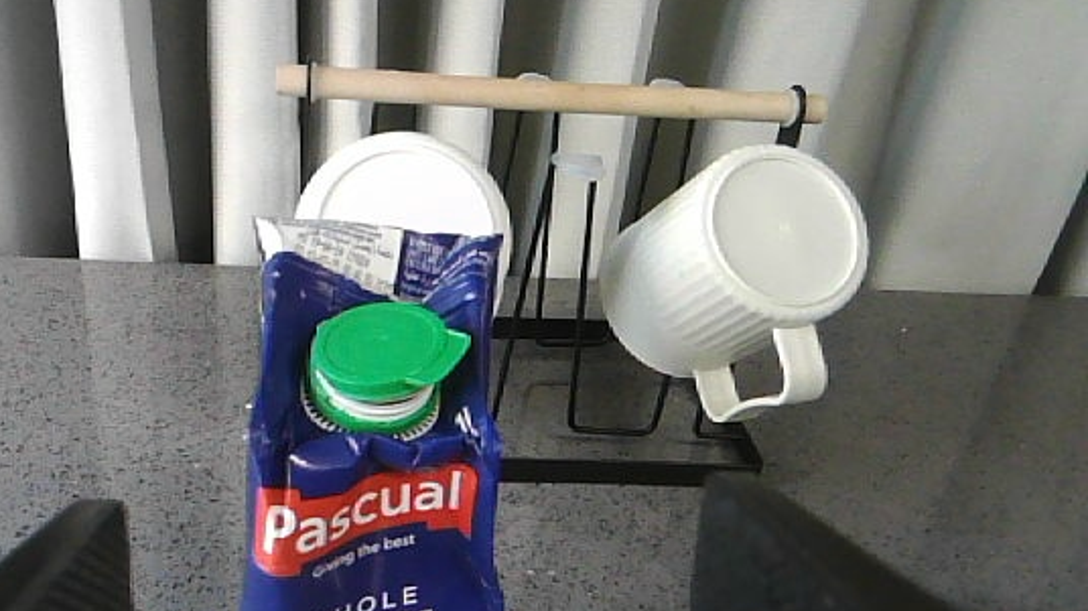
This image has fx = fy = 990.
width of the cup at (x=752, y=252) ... 4 inches
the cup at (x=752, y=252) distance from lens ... 15 inches
